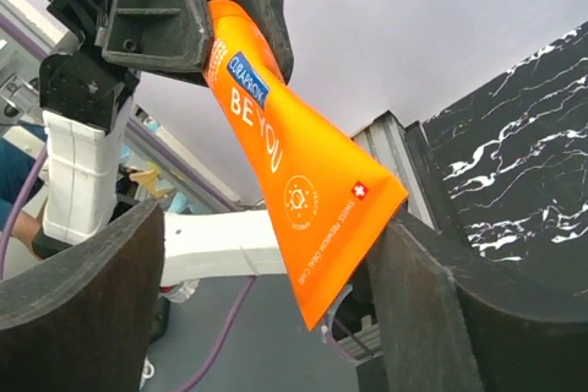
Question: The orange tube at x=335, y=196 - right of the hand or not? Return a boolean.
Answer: true

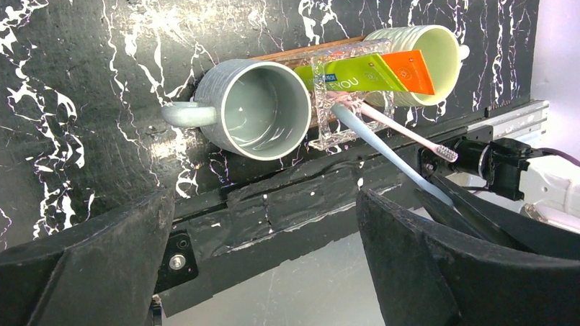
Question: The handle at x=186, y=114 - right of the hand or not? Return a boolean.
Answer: false

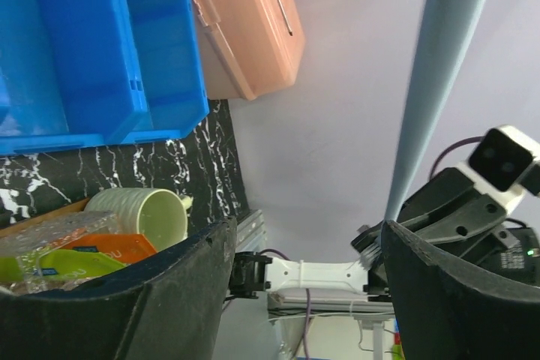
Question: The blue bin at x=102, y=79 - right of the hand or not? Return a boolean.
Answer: false

